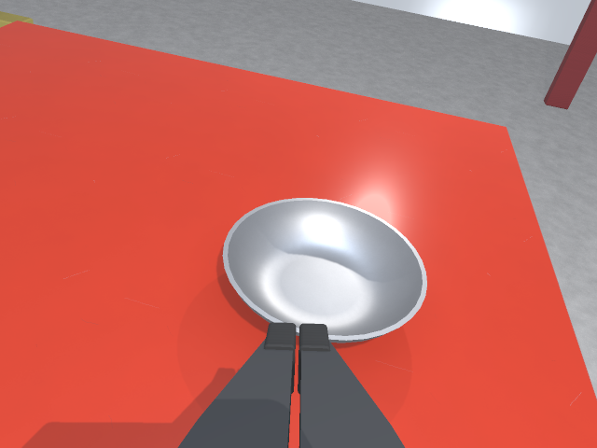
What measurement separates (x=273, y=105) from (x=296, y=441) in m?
0.382

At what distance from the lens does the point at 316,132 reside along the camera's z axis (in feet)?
1.671

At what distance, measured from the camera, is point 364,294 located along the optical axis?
0.329m

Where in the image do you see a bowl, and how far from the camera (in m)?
[325, 268], 0.343 m

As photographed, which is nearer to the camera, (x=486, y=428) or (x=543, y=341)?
(x=486, y=428)

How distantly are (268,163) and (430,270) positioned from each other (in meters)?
0.173

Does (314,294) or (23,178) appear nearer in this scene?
(314,294)

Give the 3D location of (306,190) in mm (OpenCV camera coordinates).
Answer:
(7, -28, 422)

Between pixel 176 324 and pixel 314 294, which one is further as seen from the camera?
pixel 314 294

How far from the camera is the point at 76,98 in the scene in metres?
0.491

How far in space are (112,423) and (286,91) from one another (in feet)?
1.398

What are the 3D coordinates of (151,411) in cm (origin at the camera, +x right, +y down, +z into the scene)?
(-7.3, 9.3, 24.8)

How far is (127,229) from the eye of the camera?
351 millimetres

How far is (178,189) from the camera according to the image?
15.65 inches

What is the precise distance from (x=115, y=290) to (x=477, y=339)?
0.229 metres

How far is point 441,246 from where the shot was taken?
38.8 centimetres

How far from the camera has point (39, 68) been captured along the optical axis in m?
0.531

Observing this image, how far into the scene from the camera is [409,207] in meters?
0.425
